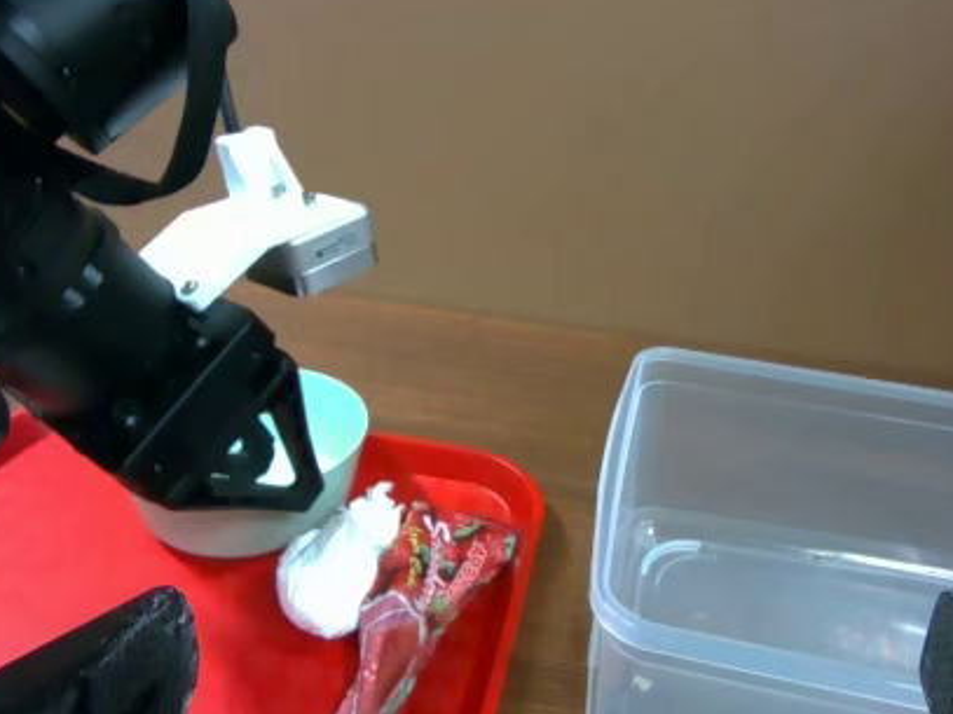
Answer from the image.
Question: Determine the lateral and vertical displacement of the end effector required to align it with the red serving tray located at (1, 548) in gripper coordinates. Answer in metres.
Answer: To center the red serving tray located at (1, 548) on the tool axis, the gripper moves 0.260 metres to the left and 0.158 metres down.

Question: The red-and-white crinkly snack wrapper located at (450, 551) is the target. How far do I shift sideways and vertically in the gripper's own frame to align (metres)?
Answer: The sideways and vertical offset from the gripper's axis to the red-and-white crinkly snack wrapper located at (450, 551) is 0.053 metres to the left and 0.164 metres down.

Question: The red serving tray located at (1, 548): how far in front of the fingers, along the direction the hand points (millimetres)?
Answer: Around 205 millimetres to go.

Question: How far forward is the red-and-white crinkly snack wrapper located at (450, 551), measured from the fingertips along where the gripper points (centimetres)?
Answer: The red-and-white crinkly snack wrapper located at (450, 551) is 21.3 centimetres ahead.

